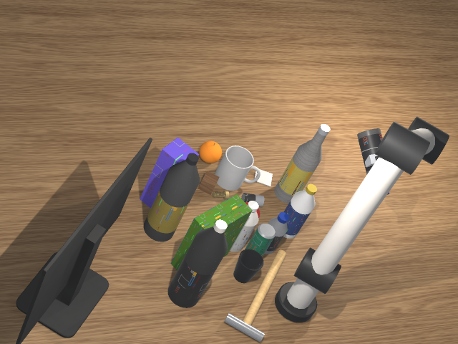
Query: Compare the depth of the bottle at (301, 166) and the monitor at (69, 267). Which is farther?
Result: The bottle
Query: Can you tell if the spot at pixel (305, 50) is closer to the camera than the mug at (235, 168)? Write 1 for yes and 0 for no.
Result: 0
Query: How far away does the spot at pixel (55, 294) sit from the point where this was shot?
Result: 2.61 m
Query: The spot at pixel (82, 317) nearer to the lens than the spot at pixel (322, 206)? Write 1 for yes and 0 for no.
Result: 1
Query: How far is the spot at pixel (170, 284) from me, looking through this camera?
Result: 2.88 m
Query: i need the depth for the spot at pixel (417, 299)
Result: 3.18 m
